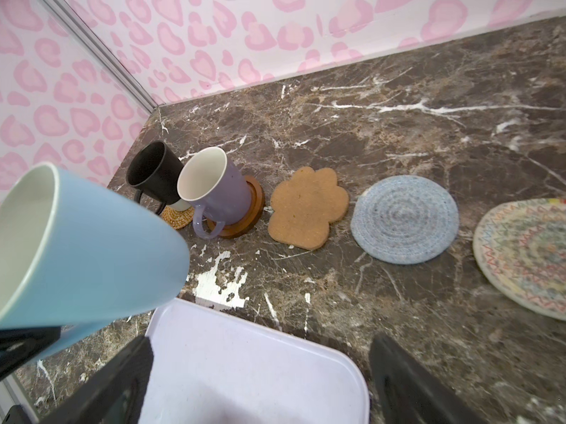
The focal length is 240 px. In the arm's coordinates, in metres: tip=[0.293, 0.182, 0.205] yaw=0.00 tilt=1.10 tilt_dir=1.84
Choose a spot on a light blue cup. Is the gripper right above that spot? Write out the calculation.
Light blue cup: at (79, 249)
Going straight down, the gripper lands at: (343, 361)
Gap right in the picture ≈ -0.077 m
Gap up in the picture ≈ 0.040 m
Picture right, in the arm's axes = (cos(yaw), sin(yaw)) = (cos(0.00), sin(0.00)) = (1.000, 0.000)
Picture up, in the arm's axes = (-sin(yaw), cos(yaw)) = (0.000, 1.000)
Move = gap right * picture right + gap up * picture up = -0.077 * (1.000, 0.000) + 0.040 * (0.000, 1.000) = (-0.077, 0.040) m
New position = tip + move = (0.293, 0.182) + (-0.077, 0.040) = (0.216, 0.222) m
Distance to move = sqrt((-0.077)^2 + 0.040^2) = 0.087 m
Lined up (within 0.02 m)? 0.087 >= 0.02, so no
